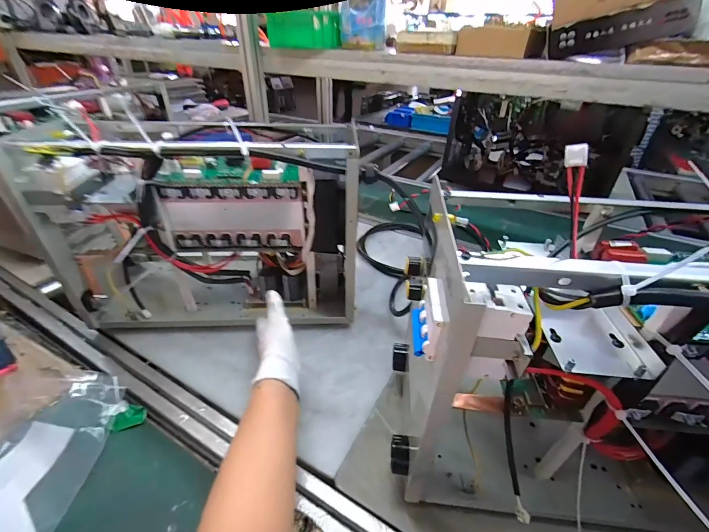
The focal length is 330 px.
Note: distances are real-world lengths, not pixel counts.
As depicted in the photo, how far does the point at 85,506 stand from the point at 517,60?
91.1cm

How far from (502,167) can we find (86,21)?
1900mm

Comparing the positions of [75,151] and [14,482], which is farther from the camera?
[75,151]

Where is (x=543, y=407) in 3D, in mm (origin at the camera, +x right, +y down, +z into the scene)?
(180, 135, 314)

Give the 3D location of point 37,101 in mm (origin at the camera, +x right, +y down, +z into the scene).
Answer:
(-680, -353, 704)

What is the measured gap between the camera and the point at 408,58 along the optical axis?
72.2 centimetres

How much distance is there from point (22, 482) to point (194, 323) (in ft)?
0.941

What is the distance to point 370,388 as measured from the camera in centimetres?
48.8

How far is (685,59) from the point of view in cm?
53.3

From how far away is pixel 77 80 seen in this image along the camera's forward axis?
849mm

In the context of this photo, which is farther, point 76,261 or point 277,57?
point 277,57

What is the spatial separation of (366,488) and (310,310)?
0.296 meters

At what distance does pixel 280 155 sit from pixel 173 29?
1.204m

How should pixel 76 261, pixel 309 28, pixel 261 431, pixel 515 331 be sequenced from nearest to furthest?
1. pixel 515 331
2. pixel 261 431
3. pixel 76 261
4. pixel 309 28

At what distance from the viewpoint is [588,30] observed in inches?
22.13

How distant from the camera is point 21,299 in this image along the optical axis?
635 mm

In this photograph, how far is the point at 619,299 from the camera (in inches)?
8.32

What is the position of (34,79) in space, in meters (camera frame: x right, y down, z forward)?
(-1.629, -0.946, 1.669)

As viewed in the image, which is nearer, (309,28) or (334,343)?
(334,343)

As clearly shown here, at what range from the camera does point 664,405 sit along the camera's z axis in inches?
11.57

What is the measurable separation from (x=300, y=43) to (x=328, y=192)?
1.756 ft

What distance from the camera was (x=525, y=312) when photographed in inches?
9.09

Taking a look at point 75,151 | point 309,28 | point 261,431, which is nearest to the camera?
point 261,431
